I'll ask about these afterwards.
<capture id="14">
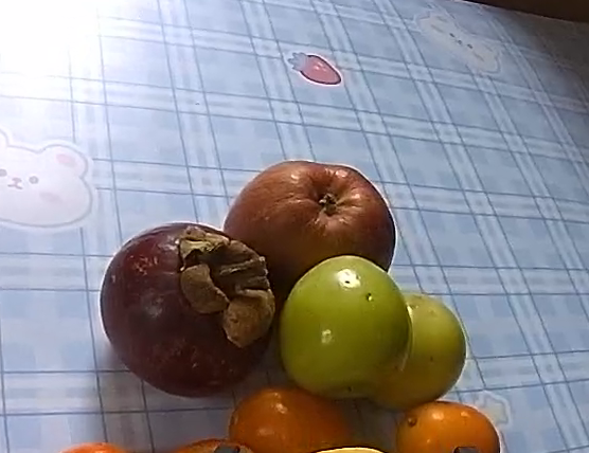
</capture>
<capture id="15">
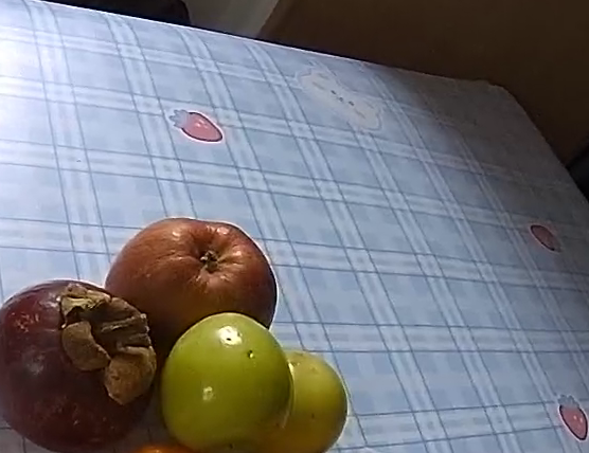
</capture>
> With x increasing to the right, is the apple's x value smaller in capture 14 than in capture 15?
no
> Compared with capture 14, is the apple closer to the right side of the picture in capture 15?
no
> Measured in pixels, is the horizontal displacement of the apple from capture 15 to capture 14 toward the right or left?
right
